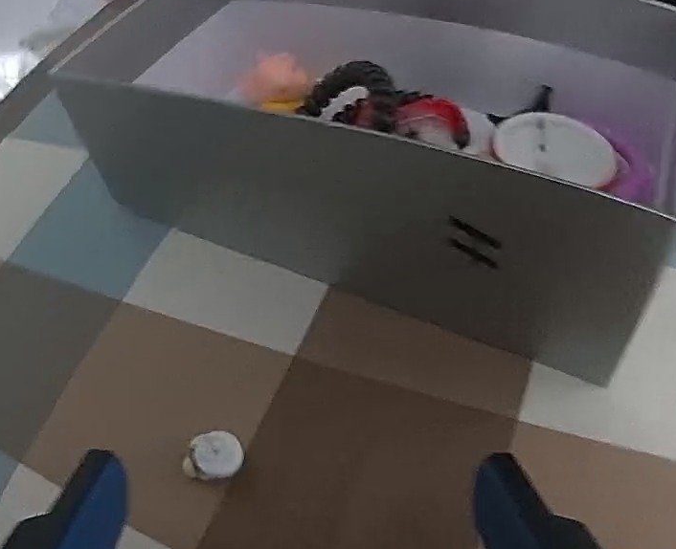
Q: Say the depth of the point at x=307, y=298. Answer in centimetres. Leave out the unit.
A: 17.7
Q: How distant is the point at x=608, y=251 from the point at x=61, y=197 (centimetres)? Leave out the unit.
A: 20.5
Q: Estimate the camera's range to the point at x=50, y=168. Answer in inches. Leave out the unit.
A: 9.3
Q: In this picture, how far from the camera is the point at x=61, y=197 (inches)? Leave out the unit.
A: 8.8
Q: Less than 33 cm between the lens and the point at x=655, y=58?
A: yes
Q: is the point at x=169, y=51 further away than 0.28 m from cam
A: no
